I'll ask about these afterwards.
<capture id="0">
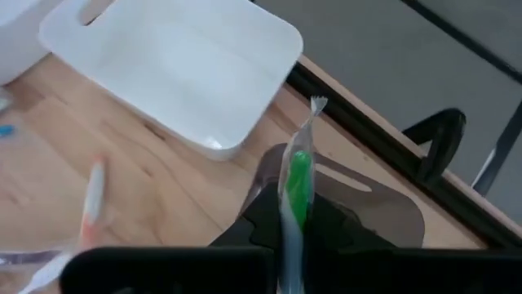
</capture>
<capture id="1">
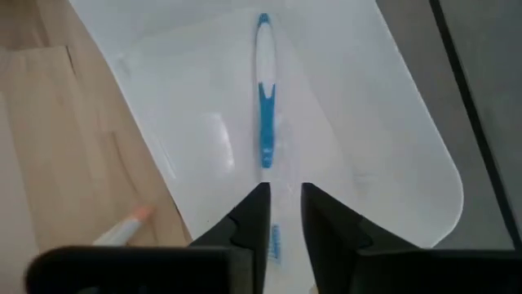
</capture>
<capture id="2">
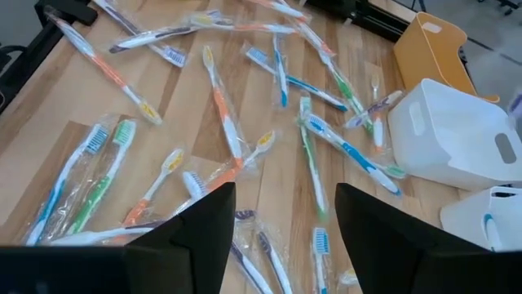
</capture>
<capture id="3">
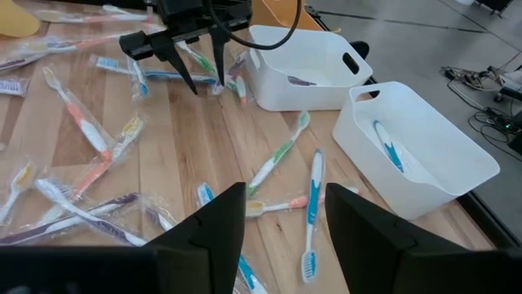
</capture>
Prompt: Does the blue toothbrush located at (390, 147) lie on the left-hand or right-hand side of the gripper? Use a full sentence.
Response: Relative to my fingers, the blue toothbrush located at (390, 147) is on my right.

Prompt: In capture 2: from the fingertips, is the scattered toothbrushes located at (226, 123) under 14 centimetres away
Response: no

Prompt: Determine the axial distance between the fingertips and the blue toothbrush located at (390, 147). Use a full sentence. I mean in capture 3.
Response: Along the gripper's pointing direction, the blue toothbrush located at (390, 147) lies ahead of the fingertips by 30.9 centimetres.

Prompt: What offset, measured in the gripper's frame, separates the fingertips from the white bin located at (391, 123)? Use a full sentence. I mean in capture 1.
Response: To touch the white bin located at (391, 123), the robot must shift its gripper 6.8 centimetres right, 1.5 centimetres up and 5.8 centimetres forward.

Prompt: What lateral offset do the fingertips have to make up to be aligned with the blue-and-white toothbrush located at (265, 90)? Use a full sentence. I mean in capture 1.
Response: Measured sideways from the fingers, the position of the blue-and-white toothbrush located at (265, 90) is 0.8 centimetres left.

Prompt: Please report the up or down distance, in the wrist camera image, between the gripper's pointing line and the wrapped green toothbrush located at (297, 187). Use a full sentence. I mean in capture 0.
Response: In gripper coordinates, the vertical delta from the gripper's pointing axis to the wrapped green toothbrush located at (297, 187) is 1.2 centimetres up.

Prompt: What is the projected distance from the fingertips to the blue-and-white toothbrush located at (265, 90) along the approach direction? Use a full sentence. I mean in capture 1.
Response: The gripper's remaining advance to be level with the blue-and-white toothbrush located at (265, 90) is 10.2 centimetres.

